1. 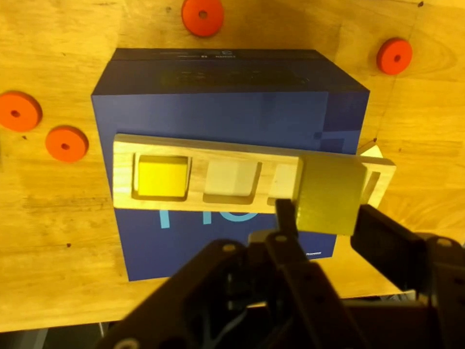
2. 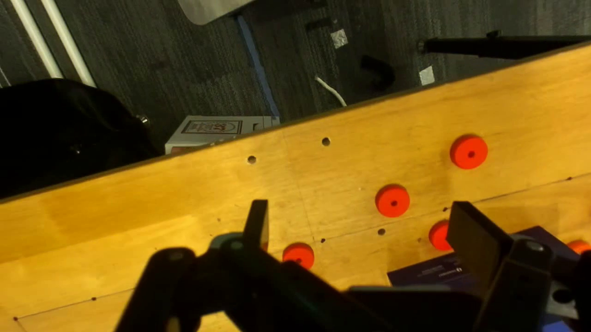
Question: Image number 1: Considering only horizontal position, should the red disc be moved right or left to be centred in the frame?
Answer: left

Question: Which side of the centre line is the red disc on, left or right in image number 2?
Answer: right

